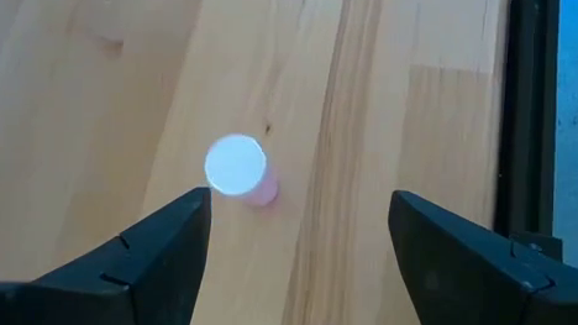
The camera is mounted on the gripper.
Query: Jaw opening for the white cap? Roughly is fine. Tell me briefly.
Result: My estimate is 27 millimeters.
